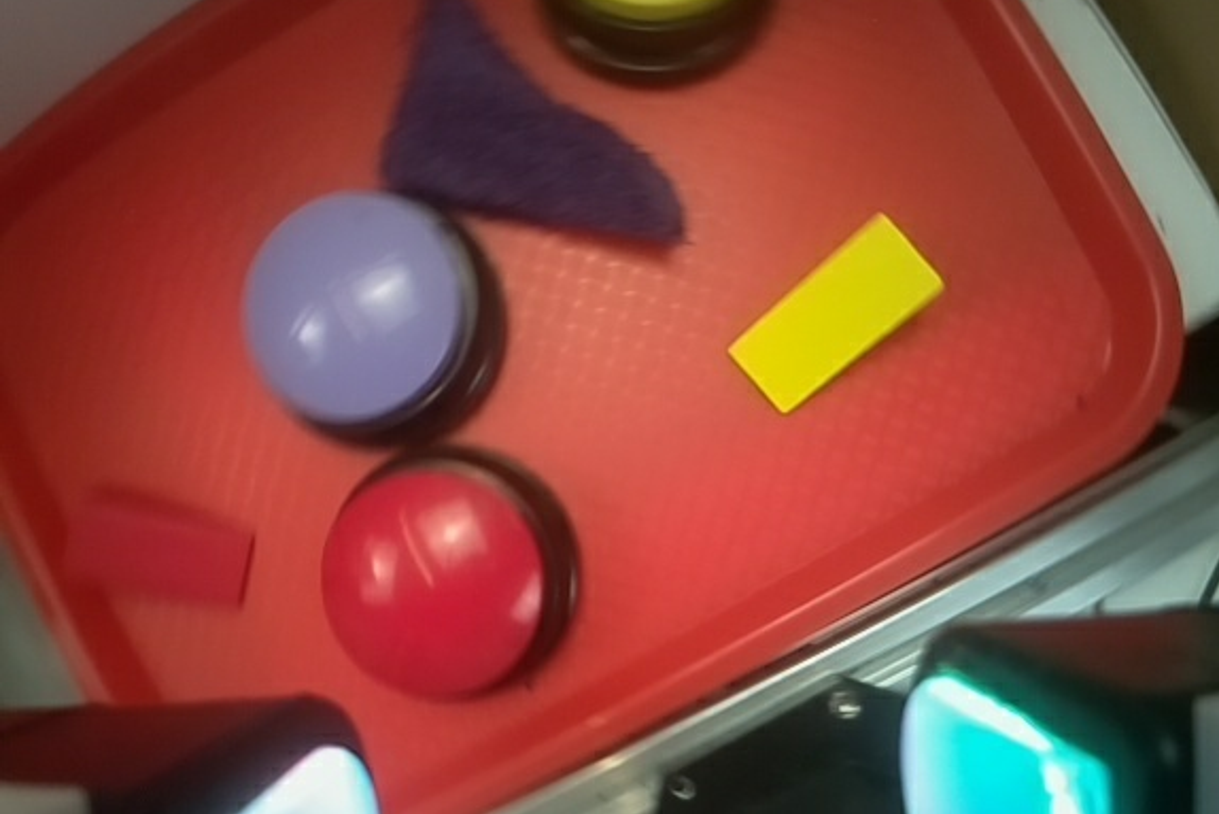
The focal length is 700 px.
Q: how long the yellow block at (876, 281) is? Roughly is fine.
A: approximately 7 cm
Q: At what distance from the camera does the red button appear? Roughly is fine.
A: approximately 21 cm
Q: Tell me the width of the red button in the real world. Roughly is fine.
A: approximately 7 cm
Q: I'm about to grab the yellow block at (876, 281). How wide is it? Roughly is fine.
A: approximately 3 cm
